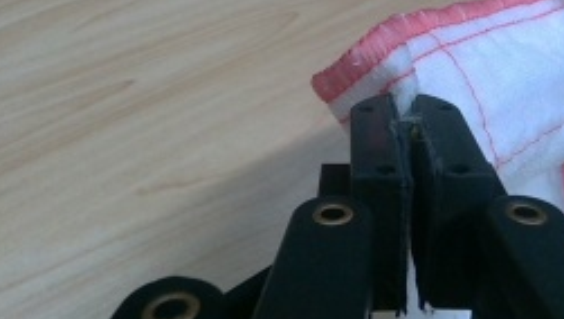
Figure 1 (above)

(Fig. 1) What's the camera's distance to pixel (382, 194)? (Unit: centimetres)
7.8 centimeters.
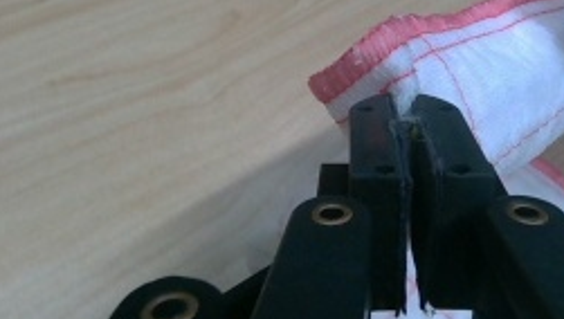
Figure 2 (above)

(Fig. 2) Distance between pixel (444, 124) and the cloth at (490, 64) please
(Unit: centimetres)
4.8 centimeters.
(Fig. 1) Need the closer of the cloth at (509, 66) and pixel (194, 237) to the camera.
The cloth at (509, 66).
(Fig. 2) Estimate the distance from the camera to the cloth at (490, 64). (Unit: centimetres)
12.6 centimeters.
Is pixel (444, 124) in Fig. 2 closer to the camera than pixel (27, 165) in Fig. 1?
Yes.
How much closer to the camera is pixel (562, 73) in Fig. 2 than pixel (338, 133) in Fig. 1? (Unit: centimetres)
8.4 centimeters.
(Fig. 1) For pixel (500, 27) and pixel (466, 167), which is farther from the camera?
Pixel (500, 27).
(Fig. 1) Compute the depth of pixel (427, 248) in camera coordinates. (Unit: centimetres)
7.8 centimeters.
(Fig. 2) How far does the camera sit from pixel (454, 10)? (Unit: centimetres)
29.0 centimeters.
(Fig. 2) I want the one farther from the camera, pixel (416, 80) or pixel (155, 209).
Pixel (155, 209).
